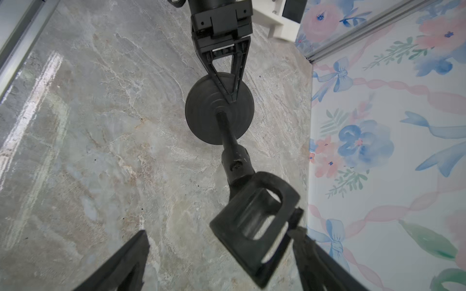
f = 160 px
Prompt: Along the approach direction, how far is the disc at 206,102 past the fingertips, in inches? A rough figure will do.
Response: 7

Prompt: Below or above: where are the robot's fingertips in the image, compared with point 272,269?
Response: above

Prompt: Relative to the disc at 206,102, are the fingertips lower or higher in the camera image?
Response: lower

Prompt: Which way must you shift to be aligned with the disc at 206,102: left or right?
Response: left

